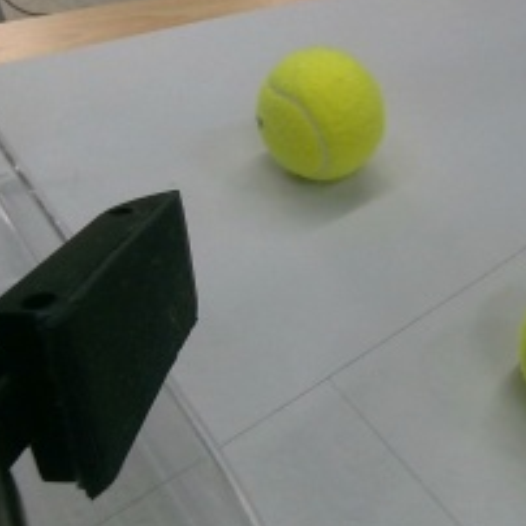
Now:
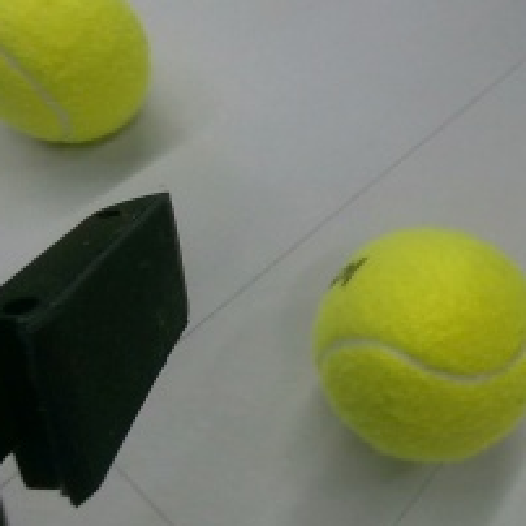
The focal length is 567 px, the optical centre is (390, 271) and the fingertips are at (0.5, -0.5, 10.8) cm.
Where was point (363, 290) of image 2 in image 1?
out of view
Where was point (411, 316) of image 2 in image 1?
out of view
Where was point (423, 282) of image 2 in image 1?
out of view
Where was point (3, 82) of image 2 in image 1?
[297, 129]
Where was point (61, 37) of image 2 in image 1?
[342, 103]
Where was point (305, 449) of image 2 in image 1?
[498, 423]
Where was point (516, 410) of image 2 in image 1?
out of view
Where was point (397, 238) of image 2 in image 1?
out of view
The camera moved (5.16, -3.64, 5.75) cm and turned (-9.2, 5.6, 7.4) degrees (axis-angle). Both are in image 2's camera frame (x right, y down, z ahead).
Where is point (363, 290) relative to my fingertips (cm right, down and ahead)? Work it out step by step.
Match in image 1: out of view, so can't triangulate
Estimated depth ≈ 14.4 cm
Right of the camera = (x - centre x) · depth / focal length = (363 - 390) · 14.4 / 567 = -0.7 cm
Down from the camera = (y - centre y) · depth / focal length = (290 - 271) · 14.4 / 567 = 0.5 cm
From the fingertips = (right, down, depth) - fingertips = (-0.7, 0.5, 14.4) - (0.5, -0.5, 10.8) = (-1.2, 1.0, 3.6) cm
Between the fingers? no
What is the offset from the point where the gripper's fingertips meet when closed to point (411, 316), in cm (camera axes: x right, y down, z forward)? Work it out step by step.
Match in image 1: out of view, so can't triangulate
Estimated depth ≈ 13.6 cm
Right of the camera = (x - centre x) · depth / focal length = (411 - 390) · 13.6 / 567 = 0.5 cm
Down from the camera = (y - centre y) · depth / focal length = (316 - 271) · 13.6 / 567 = 1.1 cm
From the fingertips = (right, down, depth) - fingertips = (0.5, 1.1, 13.6) - (0.5, -0.5, 10.8) = (0.0, 1.6, 2.8) cm
Between the fingers? no
